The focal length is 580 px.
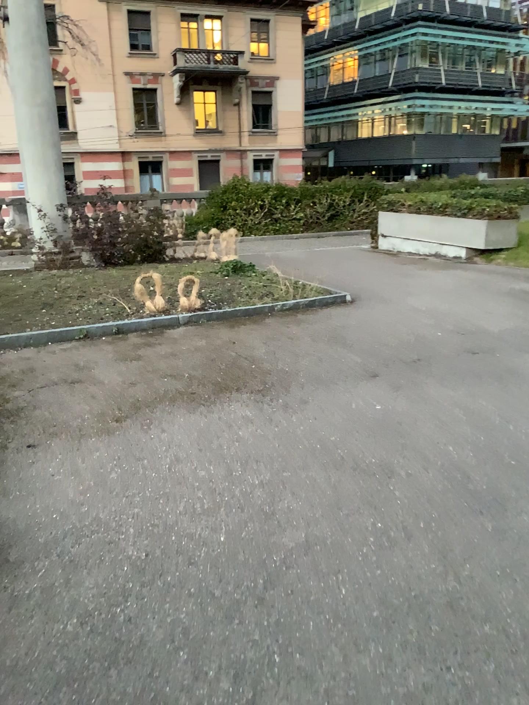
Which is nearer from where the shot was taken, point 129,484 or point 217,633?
point 217,633

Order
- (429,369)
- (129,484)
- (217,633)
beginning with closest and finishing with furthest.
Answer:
(217,633), (129,484), (429,369)

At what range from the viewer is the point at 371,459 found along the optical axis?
2.85 metres

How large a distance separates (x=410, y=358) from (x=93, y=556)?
8.75 ft

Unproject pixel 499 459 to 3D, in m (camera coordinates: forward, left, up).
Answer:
(2.79, -1.12, -0.55)

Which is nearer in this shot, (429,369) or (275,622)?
(275,622)

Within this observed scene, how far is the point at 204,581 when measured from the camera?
2.09 m

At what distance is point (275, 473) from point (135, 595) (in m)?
0.93

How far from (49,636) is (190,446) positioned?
1300mm

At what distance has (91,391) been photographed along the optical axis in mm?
3832

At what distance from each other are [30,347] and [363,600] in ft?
12.1

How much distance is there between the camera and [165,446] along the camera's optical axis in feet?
10.1

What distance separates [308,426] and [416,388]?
2.78ft

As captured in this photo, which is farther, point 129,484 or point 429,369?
point 429,369

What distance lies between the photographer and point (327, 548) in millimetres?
2230

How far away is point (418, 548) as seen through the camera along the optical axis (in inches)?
86.9

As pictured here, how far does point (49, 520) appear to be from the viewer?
8.11 ft

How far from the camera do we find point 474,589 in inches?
78.2

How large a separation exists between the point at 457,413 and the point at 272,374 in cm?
126

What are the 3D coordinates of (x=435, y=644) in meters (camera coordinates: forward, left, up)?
(1.77, -0.52, -0.91)

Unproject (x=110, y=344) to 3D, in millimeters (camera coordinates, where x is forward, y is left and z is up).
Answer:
(4773, 1251, 4)

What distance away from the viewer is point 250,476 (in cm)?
275

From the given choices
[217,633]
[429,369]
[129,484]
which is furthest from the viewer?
[429,369]
